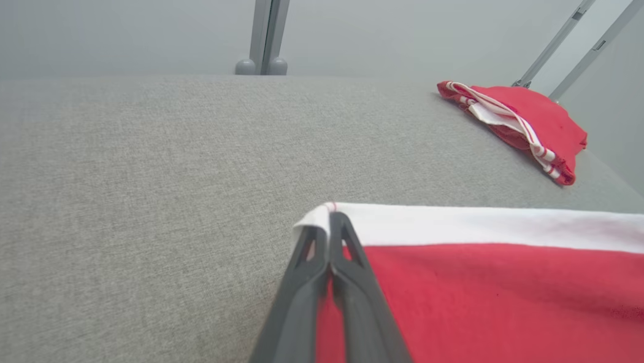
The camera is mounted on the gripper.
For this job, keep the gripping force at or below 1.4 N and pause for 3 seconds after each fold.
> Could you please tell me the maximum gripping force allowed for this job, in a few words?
1.4 N
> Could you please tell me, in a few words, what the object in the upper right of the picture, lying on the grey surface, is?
A folded red and white cloth
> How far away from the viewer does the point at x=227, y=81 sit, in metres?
0.297
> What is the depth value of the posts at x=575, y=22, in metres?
0.856
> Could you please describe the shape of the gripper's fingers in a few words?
Long and narrow, tapering towards the tips
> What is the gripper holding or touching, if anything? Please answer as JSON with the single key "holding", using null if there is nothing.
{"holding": "red cloth with a white edge"}
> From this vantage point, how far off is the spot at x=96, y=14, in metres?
0.435
